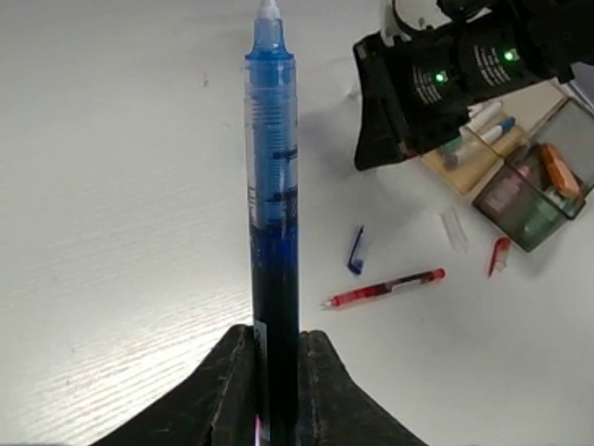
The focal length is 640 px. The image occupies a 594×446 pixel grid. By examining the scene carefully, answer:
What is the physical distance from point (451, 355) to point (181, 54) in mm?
358

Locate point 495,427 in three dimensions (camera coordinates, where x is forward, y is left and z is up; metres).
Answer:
(0.475, -0.152, -0.157)

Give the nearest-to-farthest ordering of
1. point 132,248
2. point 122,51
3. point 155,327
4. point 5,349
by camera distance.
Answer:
1. point 5,349
2. point 155,327
3. point 132,248
4. point 122,51

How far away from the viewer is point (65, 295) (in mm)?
426

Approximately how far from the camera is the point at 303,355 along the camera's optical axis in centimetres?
12.1

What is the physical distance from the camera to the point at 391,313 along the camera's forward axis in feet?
1.652

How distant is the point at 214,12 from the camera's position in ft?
2.116

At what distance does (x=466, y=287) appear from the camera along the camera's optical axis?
1.791 ft

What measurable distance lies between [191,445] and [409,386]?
41.6cm

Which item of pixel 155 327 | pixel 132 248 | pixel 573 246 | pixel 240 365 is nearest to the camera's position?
pixel 240 365

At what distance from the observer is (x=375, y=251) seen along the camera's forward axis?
536 mm

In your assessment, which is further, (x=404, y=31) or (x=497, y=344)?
(x=497, y=344)

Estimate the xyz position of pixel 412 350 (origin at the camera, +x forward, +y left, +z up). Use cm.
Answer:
(49.1, -9.0, -10.0)

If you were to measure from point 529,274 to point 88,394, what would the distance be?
397 millimetres

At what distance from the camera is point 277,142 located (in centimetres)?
11.7

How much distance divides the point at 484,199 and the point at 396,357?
19.8 centimetres

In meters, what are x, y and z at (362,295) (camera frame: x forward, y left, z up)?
(0.500, -0.052, -0.058)

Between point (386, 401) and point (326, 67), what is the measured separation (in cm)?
34.7

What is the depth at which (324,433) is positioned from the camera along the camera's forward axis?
0.082 meters

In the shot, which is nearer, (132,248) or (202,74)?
(132,248)

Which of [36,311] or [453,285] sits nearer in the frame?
[36,311]

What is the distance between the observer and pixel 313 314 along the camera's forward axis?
1.575ft

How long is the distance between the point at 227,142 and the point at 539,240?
0.298m
